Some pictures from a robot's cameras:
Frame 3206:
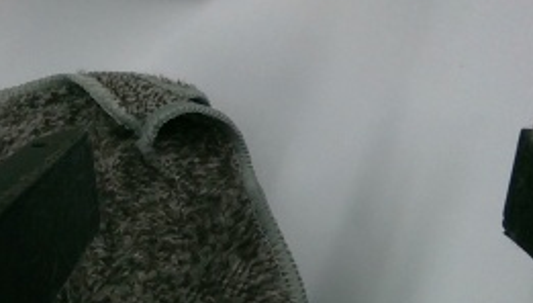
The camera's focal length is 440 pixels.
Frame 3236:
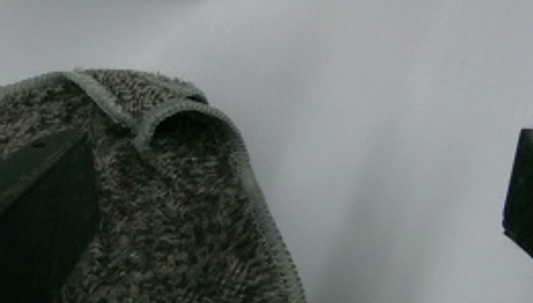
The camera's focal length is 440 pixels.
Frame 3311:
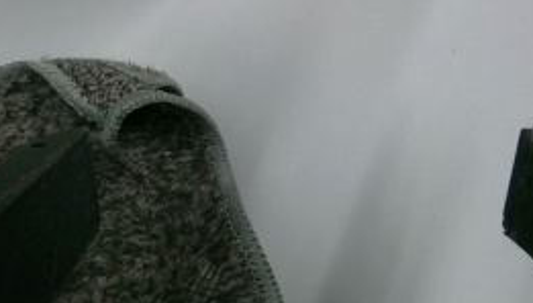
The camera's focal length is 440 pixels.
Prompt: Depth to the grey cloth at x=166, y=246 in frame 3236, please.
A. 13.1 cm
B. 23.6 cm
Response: A. 13.1 cm

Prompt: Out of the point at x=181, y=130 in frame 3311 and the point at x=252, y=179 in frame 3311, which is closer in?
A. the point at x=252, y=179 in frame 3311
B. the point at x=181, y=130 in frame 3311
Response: B. the point at x=181, y=130 in frame 3311

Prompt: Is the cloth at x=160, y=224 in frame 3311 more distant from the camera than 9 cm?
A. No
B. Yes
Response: B. Yes

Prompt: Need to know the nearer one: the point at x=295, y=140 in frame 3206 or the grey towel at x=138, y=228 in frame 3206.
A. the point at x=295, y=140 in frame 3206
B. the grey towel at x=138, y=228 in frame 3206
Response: B. the grey towel at x=138, y=228 in frame 3206

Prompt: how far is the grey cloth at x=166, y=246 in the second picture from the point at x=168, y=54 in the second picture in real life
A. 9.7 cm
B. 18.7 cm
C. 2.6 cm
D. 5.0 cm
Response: A. 9.7 cm

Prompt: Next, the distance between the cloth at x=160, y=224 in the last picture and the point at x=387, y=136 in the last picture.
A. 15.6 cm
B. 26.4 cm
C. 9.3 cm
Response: C. 9.3 cm

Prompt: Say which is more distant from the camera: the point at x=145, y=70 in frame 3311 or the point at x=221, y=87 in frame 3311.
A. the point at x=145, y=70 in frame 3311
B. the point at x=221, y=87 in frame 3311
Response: B. the point at x=221, y=87 in frame 3311

